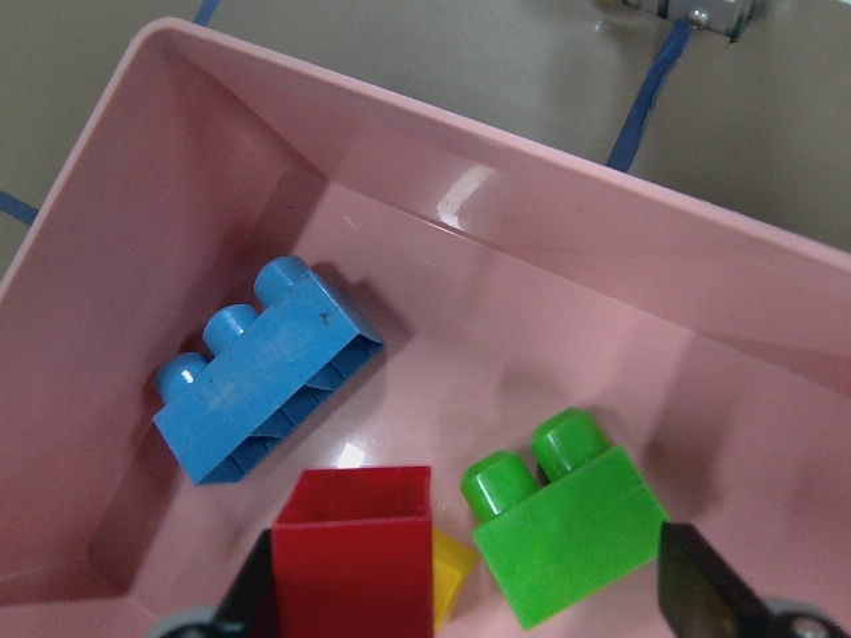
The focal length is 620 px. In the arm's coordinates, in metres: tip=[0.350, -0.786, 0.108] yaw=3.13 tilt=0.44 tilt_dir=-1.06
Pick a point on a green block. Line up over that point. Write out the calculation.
Green block: at (560, 541)
Going straight down, the gripper lands at: (473, 541)
Error right in the picture ≈ 0.019 m
Error up in the picture ≈ -0.006 m
Picture right, in the arm's axes = (cos(yaw), sin(yaw)) = (cos(3.13), sin(3.13)) = (-1.000, 0.012)
Picture up, in the arm's axes = (-sin(yaw), cos(yaw)) = (-0.012, -1.000)
Move = error right × picture right + error up × picture up = 0.019 × (-1.000, 0.012) + (-0.006) × (-0.012, -1.000) = (-0.019, 0.006) m
Target = tip + move = (0.350, -0.786) + (-0.019, 0.006) = (0.331, -0.780) m
Length of the move = √((-0.019)² + 0.006²) = 0.01992 m
Lined up before the move (within 0.02 m)? 0.01992 < 0.02, so yes
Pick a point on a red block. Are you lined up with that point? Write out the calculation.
Red block: at (353, 528)
Going straight down, the gripper lands at: (473, 541)
Error right in the picture ≈ -0.017 m
Error up in the picture ≈ 0.006 m
Picture right, in the arm's axes = (cos(yaw), sin(yaw)) = (cos(3.13), sin(3.13)) = (-1.000, 0.012)
Picture up, in the arm's axes = (-sin(yaw), cos(yaw)) = (-0.012, -1.000)
Move = error right × picture right + error up × picture up = -0.017 × (-1.000, 0.012) + 0.006 × (-0.012, -1.000) = (0.017, -0.006) m
Target = tip + move = (0.350, -0.786) + (0.017, -0.006) = (0.367, -0.792) m
Length of the move = √(0.017² + (-0.006)²) = 0.018 m
Lined up (within 0.02 m)? 0.018 < 0.02, so yes
